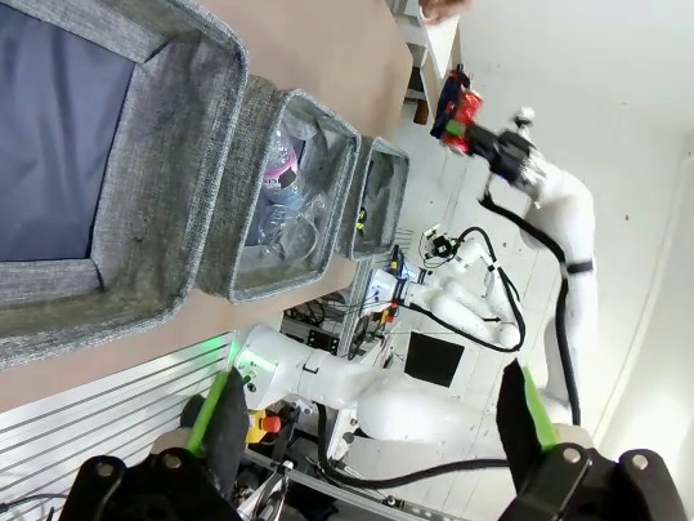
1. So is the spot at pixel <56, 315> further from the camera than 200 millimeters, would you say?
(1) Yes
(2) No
1
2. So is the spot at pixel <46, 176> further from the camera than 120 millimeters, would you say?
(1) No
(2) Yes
2
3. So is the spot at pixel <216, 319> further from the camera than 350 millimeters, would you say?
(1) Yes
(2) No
1
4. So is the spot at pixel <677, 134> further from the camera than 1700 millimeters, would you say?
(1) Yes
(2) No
1
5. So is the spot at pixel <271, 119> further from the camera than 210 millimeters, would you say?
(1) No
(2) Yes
2
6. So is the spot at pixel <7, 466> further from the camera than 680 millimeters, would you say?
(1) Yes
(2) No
2
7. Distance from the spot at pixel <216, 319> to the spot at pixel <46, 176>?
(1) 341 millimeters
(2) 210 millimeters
1
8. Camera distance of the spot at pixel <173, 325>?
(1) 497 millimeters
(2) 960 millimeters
1
